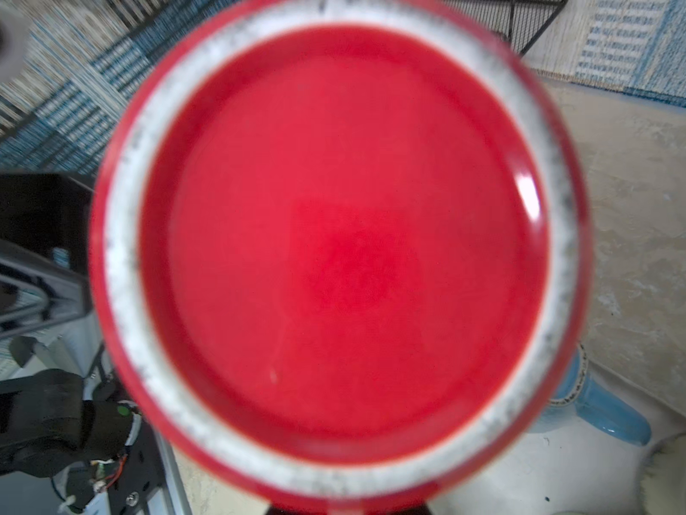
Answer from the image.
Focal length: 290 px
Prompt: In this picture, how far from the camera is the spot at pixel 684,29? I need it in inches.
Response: ~12 inches

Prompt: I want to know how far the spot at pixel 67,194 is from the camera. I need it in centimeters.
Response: ~18 centimeters

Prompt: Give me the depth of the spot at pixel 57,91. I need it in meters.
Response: ~0.43 meters

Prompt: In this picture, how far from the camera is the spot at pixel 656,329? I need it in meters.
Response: ~0.26 meters

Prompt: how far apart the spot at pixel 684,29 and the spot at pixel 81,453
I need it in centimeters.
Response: ~81 centimeters

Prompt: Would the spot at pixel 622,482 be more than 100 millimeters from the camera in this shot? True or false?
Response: True

